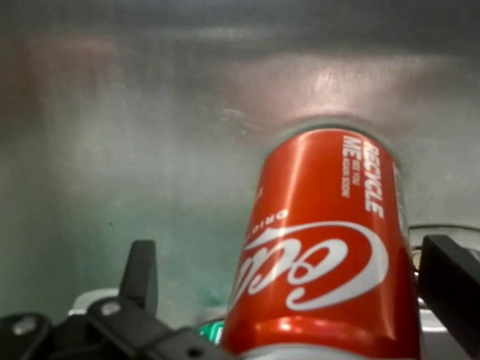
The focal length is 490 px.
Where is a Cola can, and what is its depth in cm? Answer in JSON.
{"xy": [323, 297], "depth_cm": 12.7}
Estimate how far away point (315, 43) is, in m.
0.174
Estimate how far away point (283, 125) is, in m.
0.196
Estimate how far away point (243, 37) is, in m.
0.178
